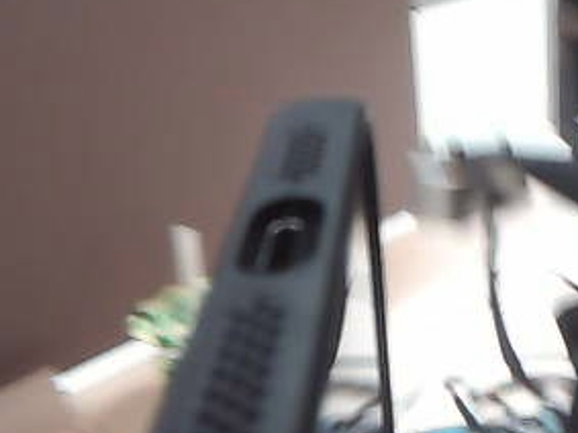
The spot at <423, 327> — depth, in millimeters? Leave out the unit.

812

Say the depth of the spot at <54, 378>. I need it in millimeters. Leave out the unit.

749

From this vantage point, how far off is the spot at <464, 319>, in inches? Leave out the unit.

31.9

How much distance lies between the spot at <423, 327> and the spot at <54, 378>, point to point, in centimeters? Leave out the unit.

30.3

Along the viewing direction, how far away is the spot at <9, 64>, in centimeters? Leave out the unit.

69.7

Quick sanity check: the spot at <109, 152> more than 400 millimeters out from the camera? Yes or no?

yes

